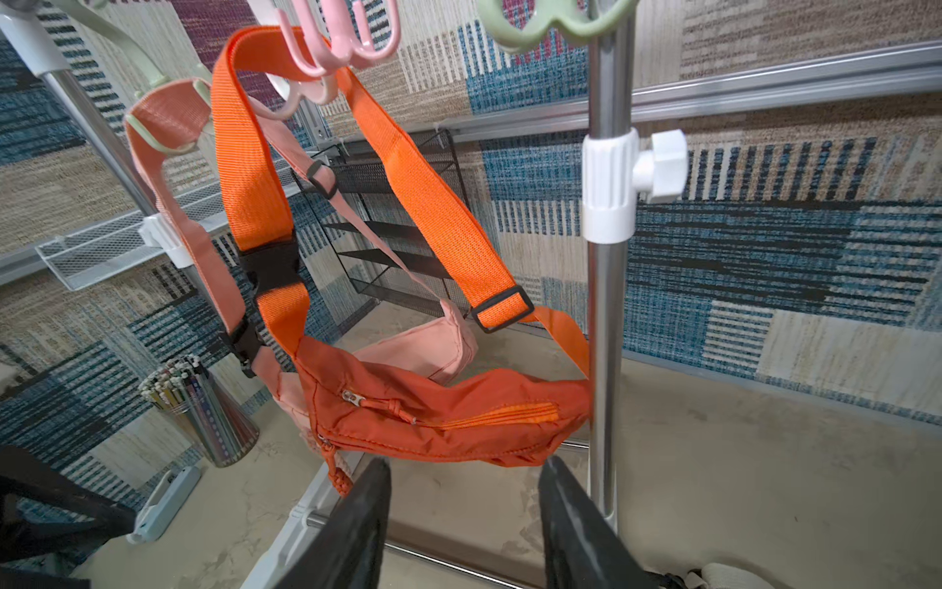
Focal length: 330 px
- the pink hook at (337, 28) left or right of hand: left
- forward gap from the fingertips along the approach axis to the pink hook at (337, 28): 15 cm
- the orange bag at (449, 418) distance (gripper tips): 24 cm
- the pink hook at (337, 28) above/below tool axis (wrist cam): 13 cm up
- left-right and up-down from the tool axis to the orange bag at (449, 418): 2 cm left, 16 cm down
